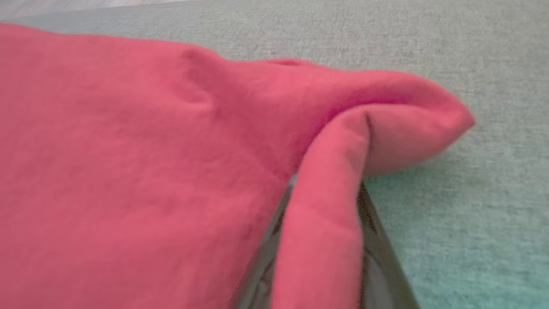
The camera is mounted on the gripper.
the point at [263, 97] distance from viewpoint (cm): 10.2
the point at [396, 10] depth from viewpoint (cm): 17.6
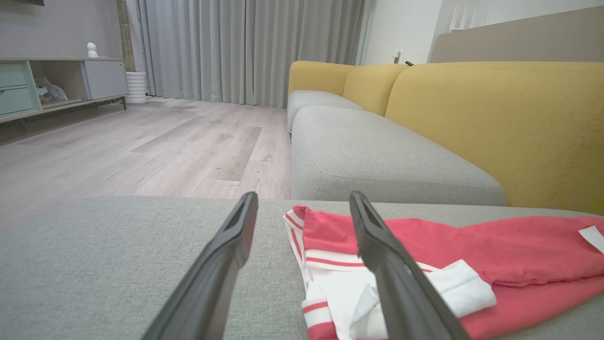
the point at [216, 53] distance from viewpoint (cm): 310.1
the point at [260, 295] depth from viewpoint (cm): 19.0
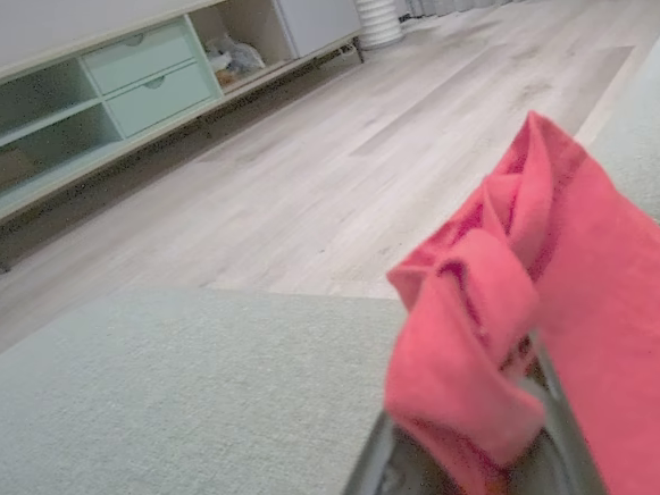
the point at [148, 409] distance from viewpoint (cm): 36.3
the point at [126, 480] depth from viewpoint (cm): 30.8
